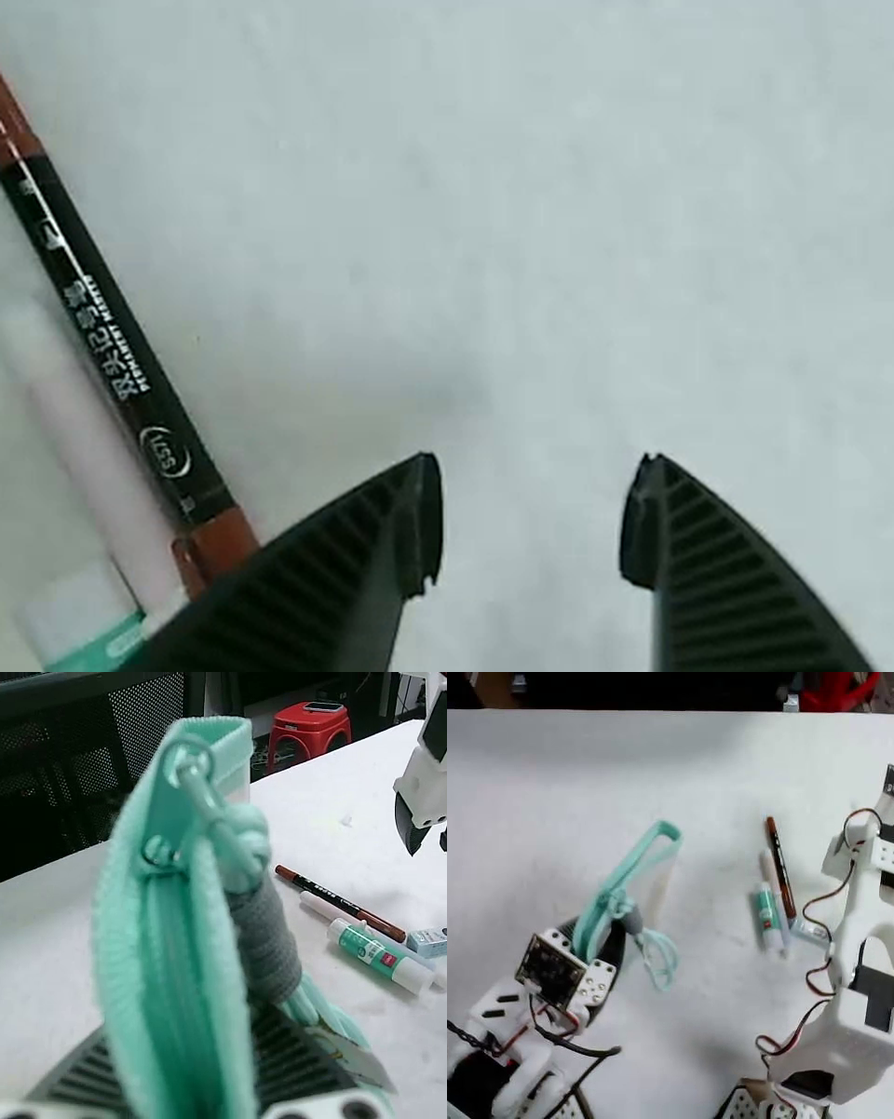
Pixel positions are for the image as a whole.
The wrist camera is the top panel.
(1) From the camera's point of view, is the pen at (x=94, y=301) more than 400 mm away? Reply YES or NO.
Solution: NO
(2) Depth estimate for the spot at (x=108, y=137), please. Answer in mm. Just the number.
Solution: 195
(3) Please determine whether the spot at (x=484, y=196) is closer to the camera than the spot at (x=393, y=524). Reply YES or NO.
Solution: NO
